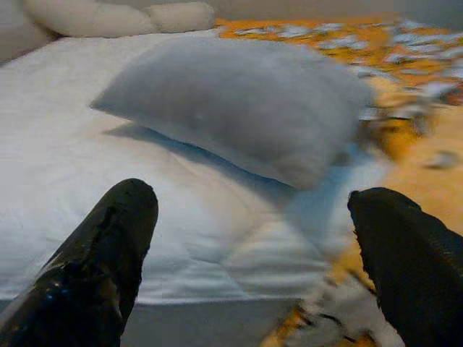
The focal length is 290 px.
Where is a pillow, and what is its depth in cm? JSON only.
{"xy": [270, 106], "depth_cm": 34.8}
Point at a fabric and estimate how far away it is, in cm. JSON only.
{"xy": [240, 236], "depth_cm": 38.0}
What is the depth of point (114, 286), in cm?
6.5
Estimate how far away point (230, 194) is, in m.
0.410
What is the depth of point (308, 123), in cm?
33.4
